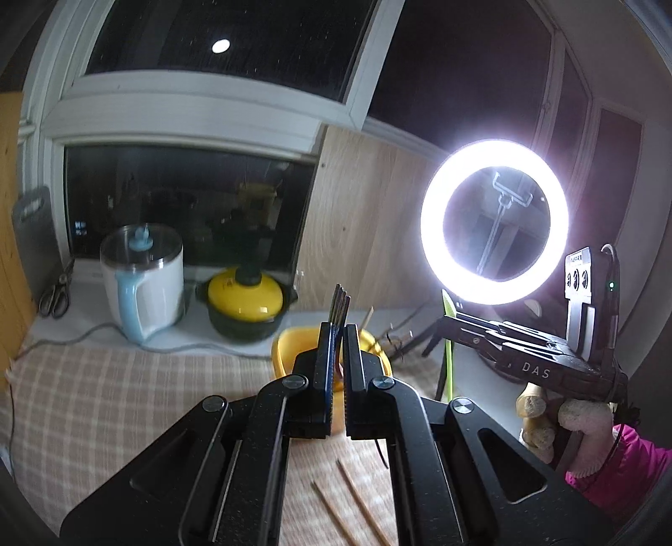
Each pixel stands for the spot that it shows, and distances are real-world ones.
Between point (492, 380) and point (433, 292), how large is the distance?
329 millimetres

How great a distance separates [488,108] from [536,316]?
658 millimetres

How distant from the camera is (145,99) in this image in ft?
0.951

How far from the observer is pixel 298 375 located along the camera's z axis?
0.264 feet

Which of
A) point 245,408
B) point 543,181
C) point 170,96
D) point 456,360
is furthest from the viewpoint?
point 456,360

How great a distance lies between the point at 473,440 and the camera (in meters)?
0.048

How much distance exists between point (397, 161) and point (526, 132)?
2.428 ft

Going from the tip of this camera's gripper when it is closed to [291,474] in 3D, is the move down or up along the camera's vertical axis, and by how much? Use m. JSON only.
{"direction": "down", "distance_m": 0.241}

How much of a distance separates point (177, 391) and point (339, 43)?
2.296 feet

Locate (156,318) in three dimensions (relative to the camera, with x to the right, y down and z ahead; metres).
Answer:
(-0.312, 0.091, 0.361)

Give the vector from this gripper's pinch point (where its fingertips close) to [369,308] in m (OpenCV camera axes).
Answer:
(0.085, 0.076, 0.539)

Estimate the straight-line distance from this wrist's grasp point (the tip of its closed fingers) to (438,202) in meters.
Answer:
0.284

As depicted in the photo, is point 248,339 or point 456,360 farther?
point 456,360

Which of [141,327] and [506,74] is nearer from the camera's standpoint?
[141,327]

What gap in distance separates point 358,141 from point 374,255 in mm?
262

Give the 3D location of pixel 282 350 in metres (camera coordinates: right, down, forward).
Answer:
(-0.066, 0.103, 0.297)

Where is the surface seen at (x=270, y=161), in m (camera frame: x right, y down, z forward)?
(-0.143, -0.224, 0.511)

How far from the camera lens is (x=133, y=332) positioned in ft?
0.994

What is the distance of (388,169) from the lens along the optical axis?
52.7 cm

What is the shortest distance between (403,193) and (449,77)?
39.3 centimetres

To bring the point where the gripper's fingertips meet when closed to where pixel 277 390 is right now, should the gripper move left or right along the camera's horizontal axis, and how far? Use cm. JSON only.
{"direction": "left", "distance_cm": 1.8}

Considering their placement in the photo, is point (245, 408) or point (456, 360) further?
point (456, 360)

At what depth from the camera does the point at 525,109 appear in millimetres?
678

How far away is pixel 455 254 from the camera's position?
1.204ft

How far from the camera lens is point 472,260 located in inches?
14.55

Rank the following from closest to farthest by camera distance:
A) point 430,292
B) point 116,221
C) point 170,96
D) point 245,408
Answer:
1. point 245,408
2. point 170,96
3. point 116,221
4. point 430,292

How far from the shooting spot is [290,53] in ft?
1.220
